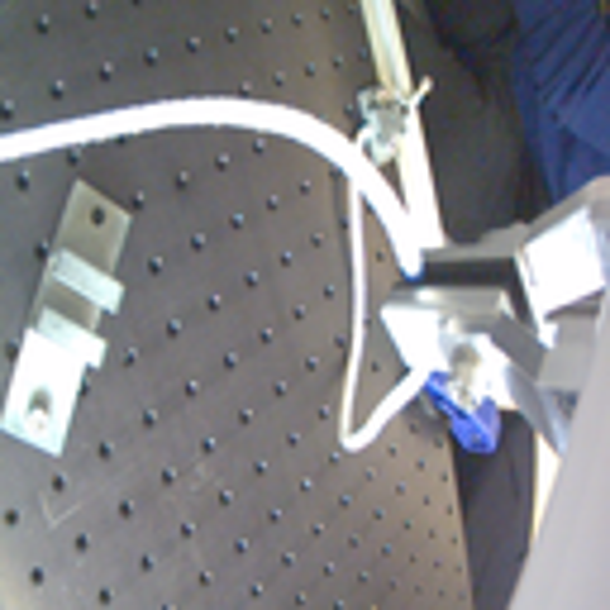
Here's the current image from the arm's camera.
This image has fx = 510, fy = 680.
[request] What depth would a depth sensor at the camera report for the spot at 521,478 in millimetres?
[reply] The spot at 521,478 sits about 834 millimetres away.
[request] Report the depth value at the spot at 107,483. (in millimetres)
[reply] Around 222 millimetres.
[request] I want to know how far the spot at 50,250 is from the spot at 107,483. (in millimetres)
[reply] ~85 millimetres
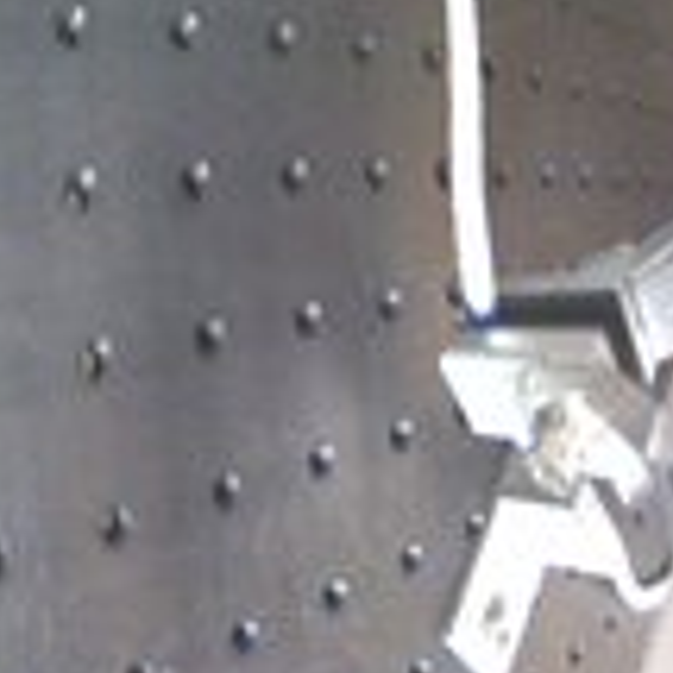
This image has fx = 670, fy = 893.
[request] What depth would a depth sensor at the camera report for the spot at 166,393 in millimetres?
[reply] The spot at 166,393 sits about 131 millimetres away.
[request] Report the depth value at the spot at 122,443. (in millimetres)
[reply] Around 125 millimetres.
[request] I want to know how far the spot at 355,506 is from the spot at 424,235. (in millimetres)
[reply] ~56 millimetres
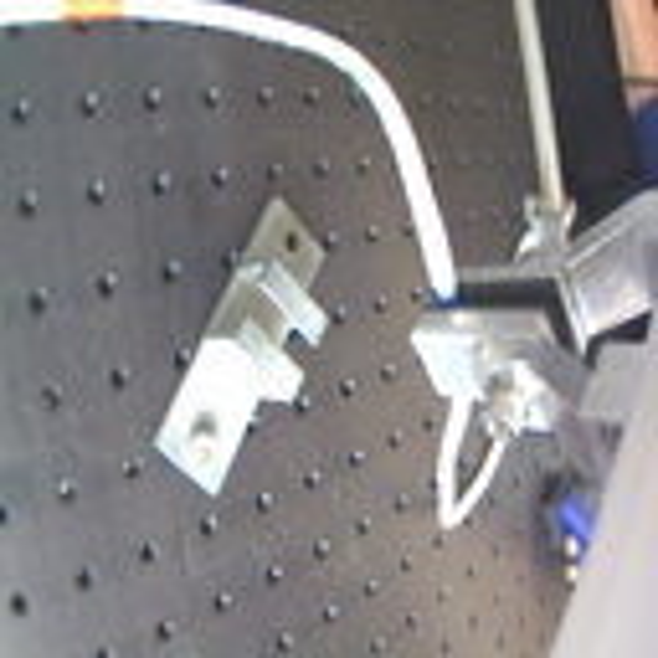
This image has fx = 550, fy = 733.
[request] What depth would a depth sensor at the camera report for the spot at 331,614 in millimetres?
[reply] The spot at 331,614 sits about 240 millimetres away.
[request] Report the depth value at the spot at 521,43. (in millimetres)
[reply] Around 348 millimetres.
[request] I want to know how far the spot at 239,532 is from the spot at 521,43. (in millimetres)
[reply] ~305 millimetres
